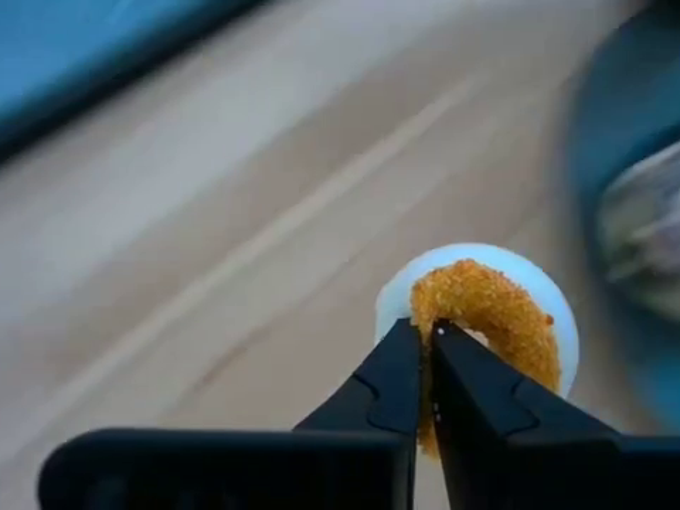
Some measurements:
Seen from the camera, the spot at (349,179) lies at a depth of 0.265 meters.
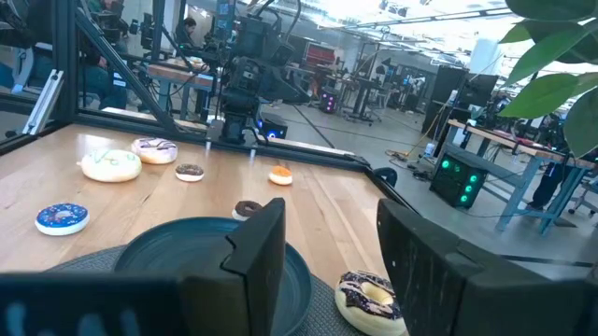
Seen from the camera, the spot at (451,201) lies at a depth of 3.335 meters.
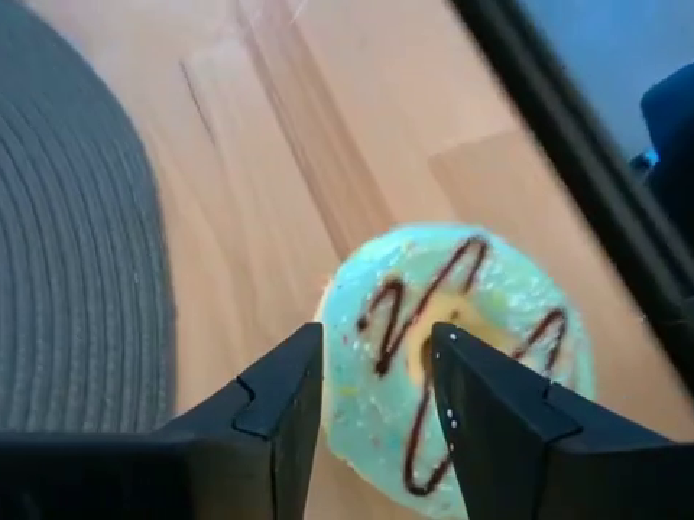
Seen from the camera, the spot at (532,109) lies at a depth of 0.188 meters.
